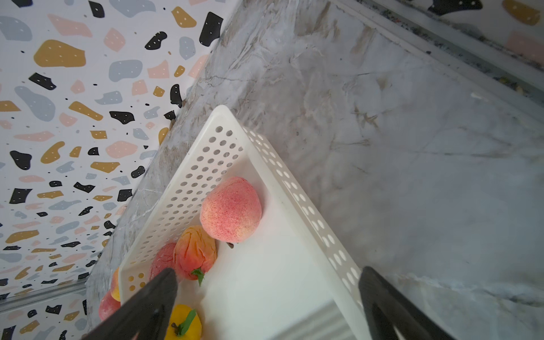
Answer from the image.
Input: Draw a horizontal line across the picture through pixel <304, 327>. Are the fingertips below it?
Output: No.
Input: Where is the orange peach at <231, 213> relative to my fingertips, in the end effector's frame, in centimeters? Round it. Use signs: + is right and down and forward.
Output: -4, 4, 10
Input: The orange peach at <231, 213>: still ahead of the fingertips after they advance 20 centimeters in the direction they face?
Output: No.
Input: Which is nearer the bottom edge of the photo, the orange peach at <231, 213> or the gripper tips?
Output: The gripper tips.
